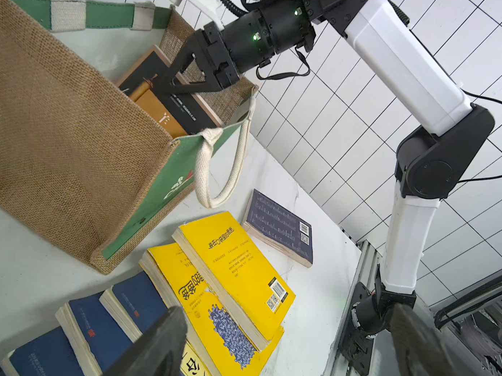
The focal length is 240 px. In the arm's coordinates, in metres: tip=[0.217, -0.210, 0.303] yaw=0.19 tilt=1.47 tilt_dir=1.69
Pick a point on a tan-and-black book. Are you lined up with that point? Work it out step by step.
Tan-and-black book: at (165, 111)
Going straight down, the gripper lands: below the picture
Gap right in the picture ≈ -0.124 m
Gap up in the picture ≈ 0.286 m
Picture right, in the arm's axes = (cos(yaw), sin(yaw)) = (cos(0.19), sin(0.19)) = (0.982, 0.189)
Picture up, in the arm's axes = (-sin(yaw), cos(yaw)) = (-0.189, 0.982)
Move = gap right * picture right + gap up * picture up = -0.124 * (0.982, 0.189) + 0.286 * (-0.189, 0.982) = (-0.176, 0.257) m
New position = tip + move = (0.217, -0.210) + (-0.176, 0.257) = (0.041, 0.047) m
Length of the move = sqrt((-0.176)^2 + 0.257^2) = 0.311 m
Lined up (within 0.02 m)? 0.311 >= 0.02, so no
